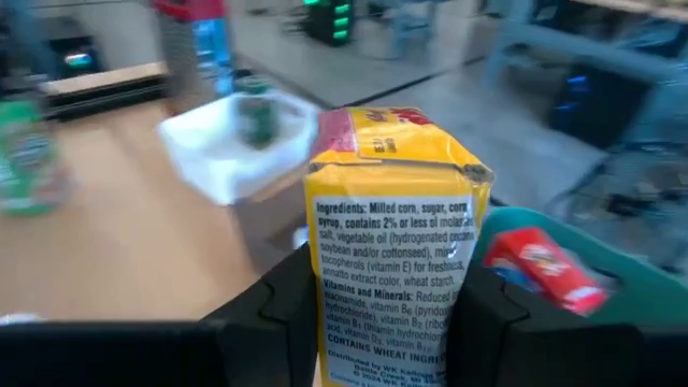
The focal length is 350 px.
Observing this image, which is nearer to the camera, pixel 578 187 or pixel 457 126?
pixel 578 187

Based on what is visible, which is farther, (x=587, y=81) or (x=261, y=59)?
(x=261, y=59)

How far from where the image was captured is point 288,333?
62 mm

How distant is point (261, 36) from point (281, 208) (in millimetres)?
3665

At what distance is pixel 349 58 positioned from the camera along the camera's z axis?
335.5 centimetres

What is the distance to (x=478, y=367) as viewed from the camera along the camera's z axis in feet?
0.229

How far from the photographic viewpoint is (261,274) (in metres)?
0.398

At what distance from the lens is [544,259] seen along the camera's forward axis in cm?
27.5

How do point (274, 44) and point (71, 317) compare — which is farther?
point (274, 44)

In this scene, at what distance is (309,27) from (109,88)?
3408 mm

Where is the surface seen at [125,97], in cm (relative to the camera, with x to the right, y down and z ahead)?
(-41.4, -18.0, 66.6)

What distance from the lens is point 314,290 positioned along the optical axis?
0.267 ft

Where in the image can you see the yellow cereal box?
(397, 232)

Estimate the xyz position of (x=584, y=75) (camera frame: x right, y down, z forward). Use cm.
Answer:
(161.3, -76.9, 230.8)

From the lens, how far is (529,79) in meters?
3.260

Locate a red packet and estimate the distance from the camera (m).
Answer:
(534, 264), 0.271 m

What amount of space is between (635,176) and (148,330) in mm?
1849

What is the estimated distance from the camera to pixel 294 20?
4057 millimetres

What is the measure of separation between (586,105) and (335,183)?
2883mm
